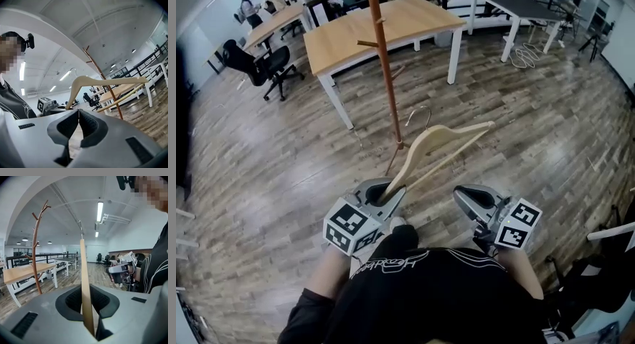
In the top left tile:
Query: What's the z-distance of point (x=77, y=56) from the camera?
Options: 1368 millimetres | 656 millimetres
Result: 1368 millimetres
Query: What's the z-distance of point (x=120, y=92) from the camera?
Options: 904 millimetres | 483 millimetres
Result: 904 millimetres
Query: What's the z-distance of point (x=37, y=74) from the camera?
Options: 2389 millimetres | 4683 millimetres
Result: 2389 millimetres
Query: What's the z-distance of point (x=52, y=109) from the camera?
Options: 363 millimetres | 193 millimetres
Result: 193 millimetres
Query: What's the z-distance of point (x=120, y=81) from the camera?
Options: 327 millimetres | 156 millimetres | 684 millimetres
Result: 156 millimetres
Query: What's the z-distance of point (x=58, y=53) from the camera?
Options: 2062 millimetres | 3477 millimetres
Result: 2062 millimetres
